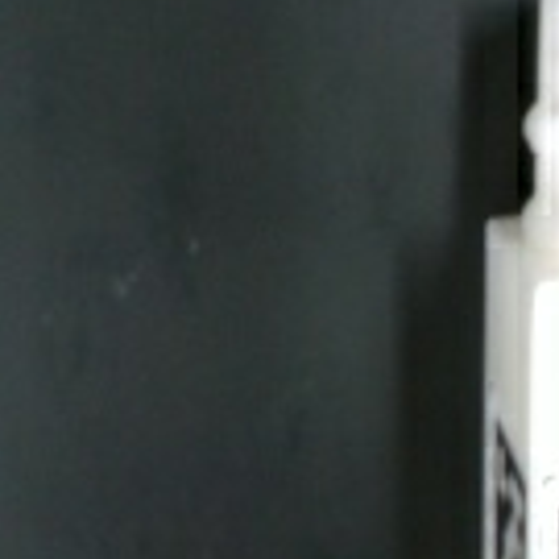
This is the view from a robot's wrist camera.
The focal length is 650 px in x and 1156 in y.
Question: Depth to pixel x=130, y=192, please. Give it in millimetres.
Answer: 133 millimeters

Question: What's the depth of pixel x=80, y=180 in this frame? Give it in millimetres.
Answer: 133 millimeters

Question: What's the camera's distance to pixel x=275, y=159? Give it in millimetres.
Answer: 130 millimeters

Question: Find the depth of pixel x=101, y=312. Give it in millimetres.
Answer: 136 millimeters

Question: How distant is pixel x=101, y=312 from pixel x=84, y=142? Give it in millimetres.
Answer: 19 millimeters

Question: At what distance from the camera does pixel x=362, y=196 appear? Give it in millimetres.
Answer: 130 millimeters

